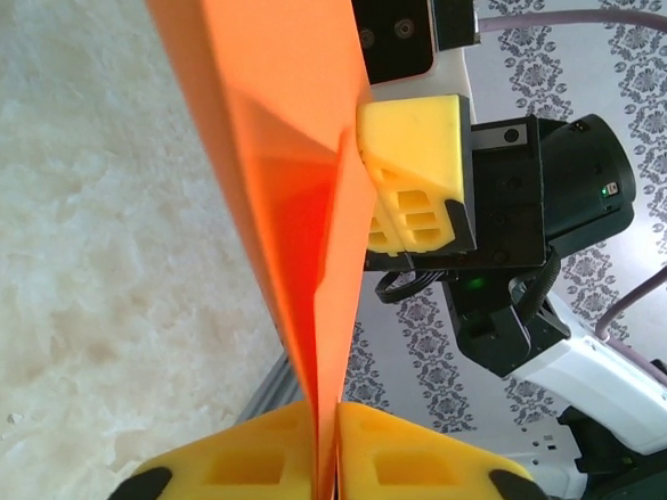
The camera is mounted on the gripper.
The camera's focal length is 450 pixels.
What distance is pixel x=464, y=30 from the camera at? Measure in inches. Approximately 7.1 inches.
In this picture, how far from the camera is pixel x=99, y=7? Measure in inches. Approximately 19.7 inches.
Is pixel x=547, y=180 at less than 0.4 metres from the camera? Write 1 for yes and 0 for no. 1
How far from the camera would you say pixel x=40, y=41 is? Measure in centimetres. Approximately 39.5 centimetres.
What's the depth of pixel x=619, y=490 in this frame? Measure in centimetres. Approximately 38.5 centimetres.
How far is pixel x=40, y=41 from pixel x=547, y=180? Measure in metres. Approximately 0.432 metres.
